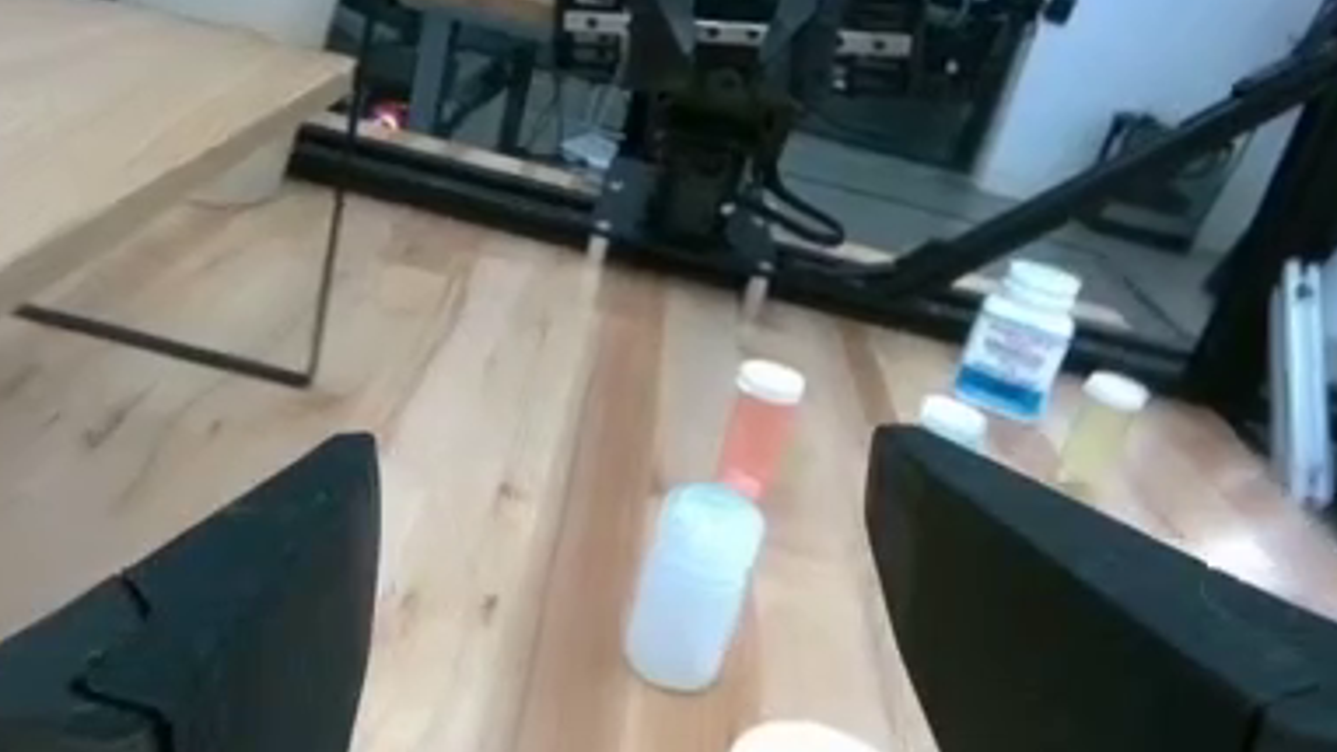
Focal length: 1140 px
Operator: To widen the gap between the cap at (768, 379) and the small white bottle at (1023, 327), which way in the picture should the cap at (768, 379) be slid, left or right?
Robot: left
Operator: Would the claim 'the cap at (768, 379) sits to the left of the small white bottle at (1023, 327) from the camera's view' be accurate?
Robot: yes
